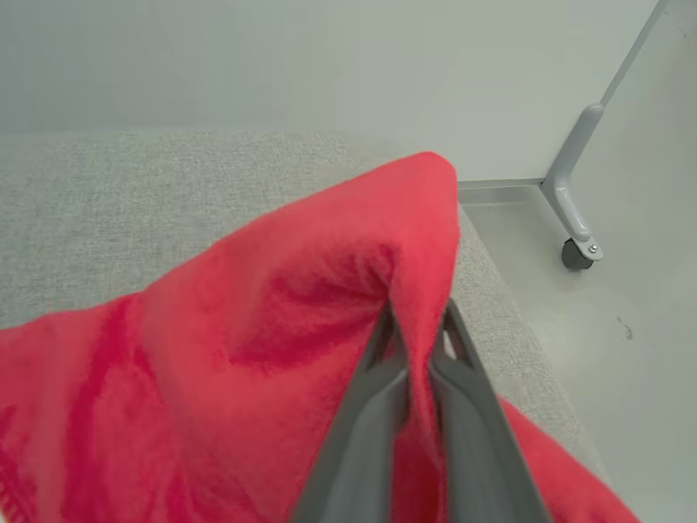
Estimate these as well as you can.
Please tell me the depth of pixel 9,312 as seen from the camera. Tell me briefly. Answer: Roughly 201 mm from the viewpoint.
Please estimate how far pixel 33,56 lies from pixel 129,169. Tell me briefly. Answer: Close to 334 mm.
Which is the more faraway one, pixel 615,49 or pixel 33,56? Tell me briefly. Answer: pixel 615,49
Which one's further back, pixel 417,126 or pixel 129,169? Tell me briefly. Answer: Farther: pixel 417,126
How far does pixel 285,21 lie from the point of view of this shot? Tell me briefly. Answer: Depth: 517 mm.
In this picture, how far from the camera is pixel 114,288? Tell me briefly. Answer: Roughly 217 mm from the viewpoint.
